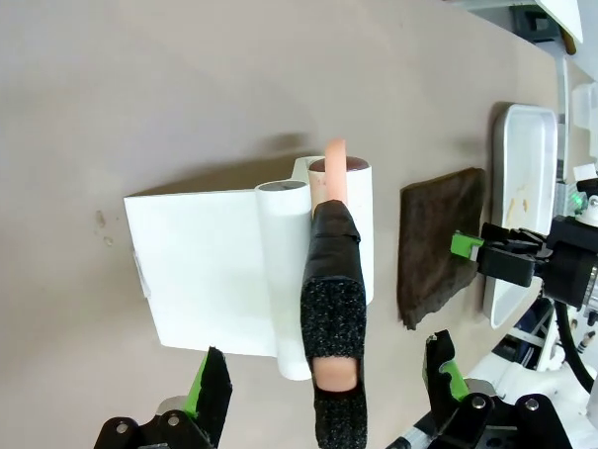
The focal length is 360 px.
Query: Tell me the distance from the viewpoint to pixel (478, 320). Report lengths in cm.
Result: 54.6 centimeters
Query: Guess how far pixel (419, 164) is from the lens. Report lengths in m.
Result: 0.352 meters
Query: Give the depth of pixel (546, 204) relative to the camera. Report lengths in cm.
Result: 64.2 centimeters
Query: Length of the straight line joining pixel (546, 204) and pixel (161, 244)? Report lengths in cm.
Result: 75.7 centimeters
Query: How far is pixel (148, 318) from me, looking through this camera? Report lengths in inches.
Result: 8.5 inches
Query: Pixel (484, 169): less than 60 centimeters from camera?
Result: yes
